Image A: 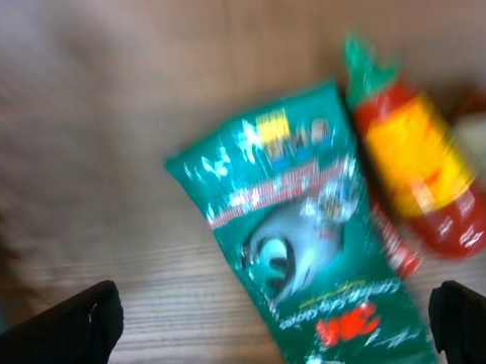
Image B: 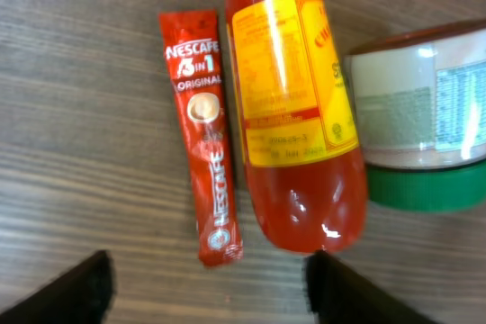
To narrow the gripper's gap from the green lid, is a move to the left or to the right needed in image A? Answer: right
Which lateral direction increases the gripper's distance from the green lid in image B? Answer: left
